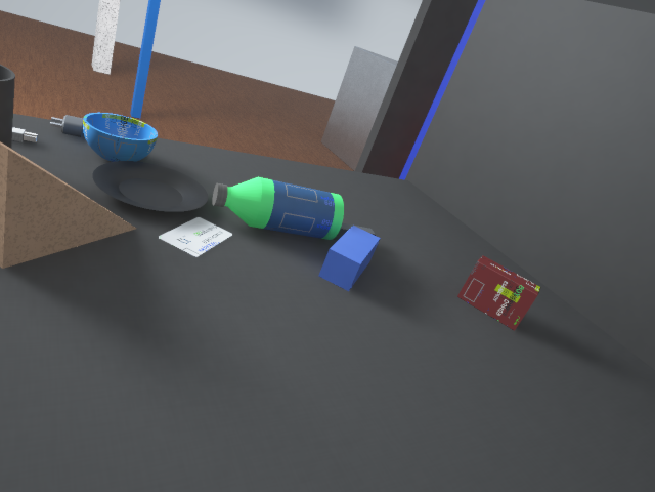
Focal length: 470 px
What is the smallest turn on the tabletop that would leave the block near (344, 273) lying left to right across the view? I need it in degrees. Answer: 69°
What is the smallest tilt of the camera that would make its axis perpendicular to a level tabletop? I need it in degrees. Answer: 65°
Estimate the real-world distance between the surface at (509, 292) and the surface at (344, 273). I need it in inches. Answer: 9 inches
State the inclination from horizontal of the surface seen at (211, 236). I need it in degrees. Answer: 0°
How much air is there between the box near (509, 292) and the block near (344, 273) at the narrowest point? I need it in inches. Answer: 5 inches
